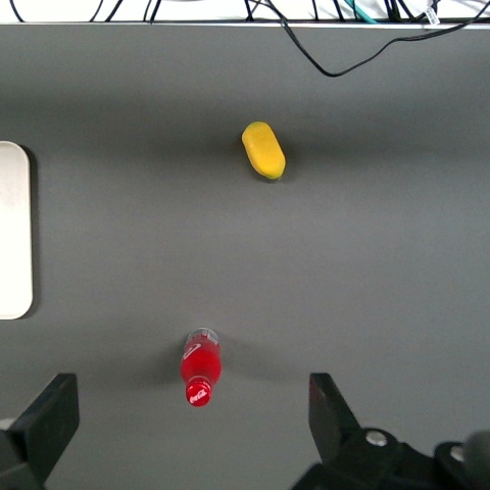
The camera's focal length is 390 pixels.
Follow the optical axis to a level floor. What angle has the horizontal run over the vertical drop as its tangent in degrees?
6

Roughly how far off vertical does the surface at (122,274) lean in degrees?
90

